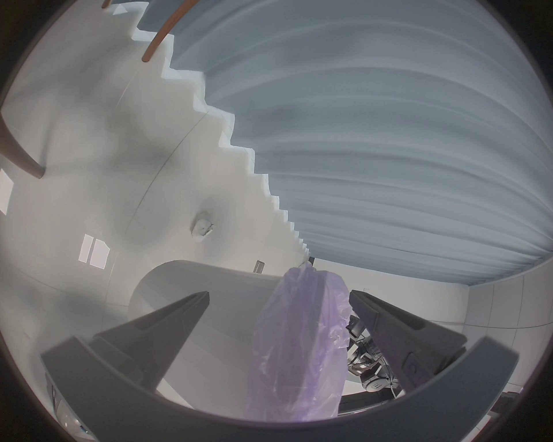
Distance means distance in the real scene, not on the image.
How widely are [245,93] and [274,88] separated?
0.10m

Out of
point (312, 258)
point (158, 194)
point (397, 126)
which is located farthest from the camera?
point (312, 258)

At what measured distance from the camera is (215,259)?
62.9 cm

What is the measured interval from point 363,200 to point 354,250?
2.848ft

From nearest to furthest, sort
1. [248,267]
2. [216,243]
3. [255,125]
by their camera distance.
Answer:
[255,125]
[216,243]
[248,267]

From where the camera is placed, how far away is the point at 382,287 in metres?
1.76

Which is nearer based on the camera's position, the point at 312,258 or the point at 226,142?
the point at 226,142

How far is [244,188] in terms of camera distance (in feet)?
2.37

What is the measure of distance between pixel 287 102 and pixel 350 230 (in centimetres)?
89.2

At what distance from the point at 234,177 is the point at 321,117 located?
440 millimetres

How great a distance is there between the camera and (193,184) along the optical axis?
49.2cm

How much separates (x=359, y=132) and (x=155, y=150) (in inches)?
23.54

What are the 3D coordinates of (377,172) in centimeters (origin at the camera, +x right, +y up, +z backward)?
(37.1, 17.9, -47.2)

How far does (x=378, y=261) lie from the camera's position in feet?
4.63

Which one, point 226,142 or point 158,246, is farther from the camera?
point 226,142

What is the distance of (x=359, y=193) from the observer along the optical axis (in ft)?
2.08

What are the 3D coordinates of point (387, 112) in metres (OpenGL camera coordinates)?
(0.308, 0.303, -0.296)

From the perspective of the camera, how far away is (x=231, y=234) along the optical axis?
0.69m

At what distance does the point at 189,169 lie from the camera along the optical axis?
467 mm

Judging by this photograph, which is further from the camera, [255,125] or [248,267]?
[248,267]

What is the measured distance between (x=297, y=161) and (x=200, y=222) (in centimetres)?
46.3

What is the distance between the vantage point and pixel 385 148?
424 mm

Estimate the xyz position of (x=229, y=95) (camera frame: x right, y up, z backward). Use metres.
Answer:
(-0.165, 0.442, -0.414)
